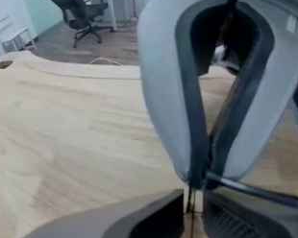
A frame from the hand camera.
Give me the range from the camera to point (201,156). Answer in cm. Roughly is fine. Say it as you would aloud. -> six centimetres
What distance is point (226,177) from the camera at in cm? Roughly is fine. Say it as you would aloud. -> six centimetres
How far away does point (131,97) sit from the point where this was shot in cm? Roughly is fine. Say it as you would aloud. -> nineteen centimetres
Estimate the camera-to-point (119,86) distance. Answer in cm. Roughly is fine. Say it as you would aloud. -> twenty centimetres
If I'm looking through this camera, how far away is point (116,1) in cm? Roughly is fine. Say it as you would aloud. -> two hundred twenty-six centimetres
